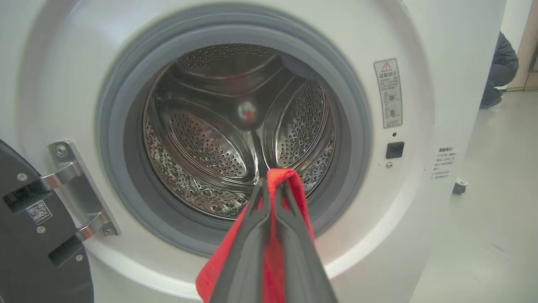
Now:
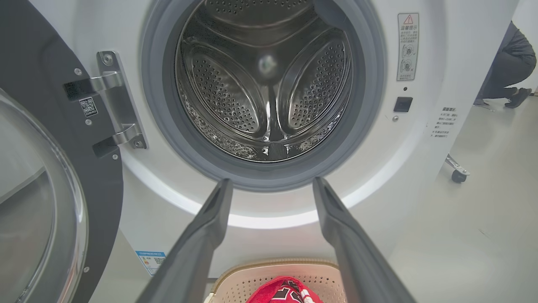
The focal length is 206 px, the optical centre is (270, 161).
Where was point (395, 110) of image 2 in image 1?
[387, 157]
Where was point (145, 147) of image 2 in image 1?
[117, 234]
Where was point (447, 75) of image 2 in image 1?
[437, 116]
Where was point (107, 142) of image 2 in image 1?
[69, 242]
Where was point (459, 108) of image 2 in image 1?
[456, 147]
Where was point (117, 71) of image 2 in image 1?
[73, 161]
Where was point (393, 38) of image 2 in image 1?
[372, 87]
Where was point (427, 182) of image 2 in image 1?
[436, 222]
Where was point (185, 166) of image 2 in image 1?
[165, 246]
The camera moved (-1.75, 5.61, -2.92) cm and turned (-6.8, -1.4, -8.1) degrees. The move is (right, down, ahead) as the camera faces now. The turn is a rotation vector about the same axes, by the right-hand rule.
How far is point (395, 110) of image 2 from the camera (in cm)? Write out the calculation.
Match in image 1: (387, 157)
Lens distortion: small
Without the rotation = (387, 157) rotated by (6.8, 1.4, 8.1) degrees = (395, 150)
Shift in y = 150 - 110 = 40 px
Pixels from centre = 150 - 161 = -11 px
Depth = (focal length * move down - pixels from centre * move ahead) / shift = (206 * 5.61 - (-11) * (-2.92)) / 40 = (1155.66 - 32.12) / 40 = 1123.54 / 40 = 28.1 cm
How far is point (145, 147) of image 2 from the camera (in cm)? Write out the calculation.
Match in image 1: (117, 234)
Lens distortion: small
Without the rotation = (117, 234) rotated by (6.8, 1.4, 8.1) degrees = (122, 186)
Shift in y = 186 - 147 = 39 px
Pixels from centre = 186 - 161 = 25 px
Depth = (focal length * move down - pixels from centre * move ahead) / shift = (206 * 5.61 - 25 * (-2.92)) / 39 = (1155.66 - (-73)) / 39 = 1228.66 / 39 = 31.5 cm
